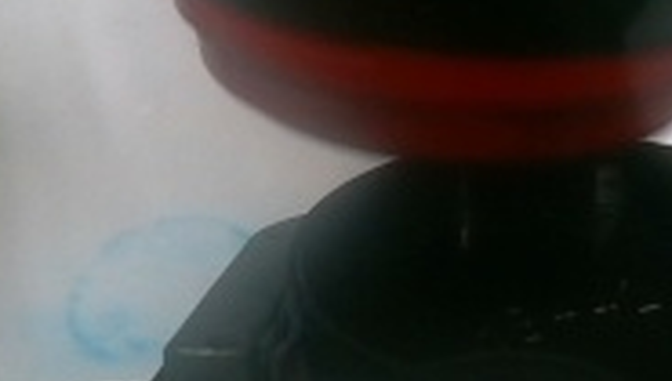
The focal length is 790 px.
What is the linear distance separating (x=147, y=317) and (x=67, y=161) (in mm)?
61

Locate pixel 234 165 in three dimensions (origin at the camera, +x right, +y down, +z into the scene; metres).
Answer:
(-0.026, -0.006, 0.219)

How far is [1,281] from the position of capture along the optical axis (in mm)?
195

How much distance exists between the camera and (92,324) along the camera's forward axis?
18.3 centimetres

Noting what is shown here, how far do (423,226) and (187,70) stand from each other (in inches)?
5.81

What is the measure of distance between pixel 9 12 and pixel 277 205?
12.7 centimetres

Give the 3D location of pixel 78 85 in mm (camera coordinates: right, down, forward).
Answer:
(-72, -30, 248)

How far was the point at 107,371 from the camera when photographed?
174 mm

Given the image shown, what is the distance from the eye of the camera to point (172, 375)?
7.3 centimetres

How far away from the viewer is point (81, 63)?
256mm

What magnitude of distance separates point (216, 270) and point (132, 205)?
0.107ft

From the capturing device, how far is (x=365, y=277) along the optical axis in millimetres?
109

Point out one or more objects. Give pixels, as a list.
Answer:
- black cap (568, 342)

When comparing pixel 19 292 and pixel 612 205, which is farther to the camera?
pixel 19 292

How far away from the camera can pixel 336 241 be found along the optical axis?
0.338ft

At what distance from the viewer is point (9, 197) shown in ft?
0.705
